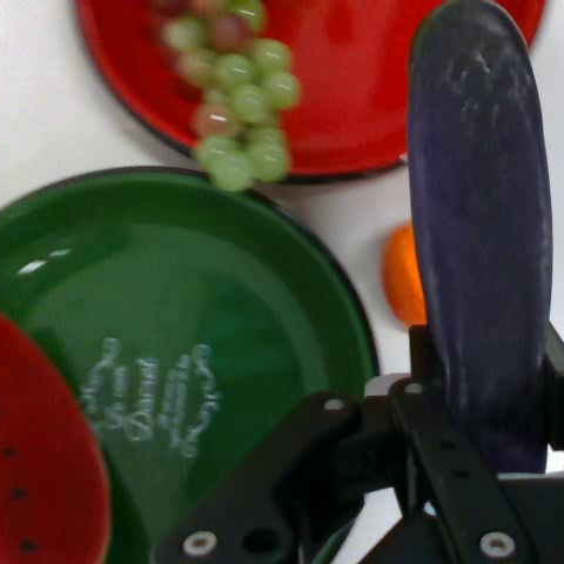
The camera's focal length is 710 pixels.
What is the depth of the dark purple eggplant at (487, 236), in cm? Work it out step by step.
True size ≈ 3.2 cm
Edges: (415, 242), (551, 232)
Size in pixels = √((551 - 415)² + (242 - 232)²) = 136 px
Depth = focal length · true size / size in pixels = 710 · 3.2 / 136 = 16.7 cm
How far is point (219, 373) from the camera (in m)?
0.347
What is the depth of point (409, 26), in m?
0.388
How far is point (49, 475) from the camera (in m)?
0.294
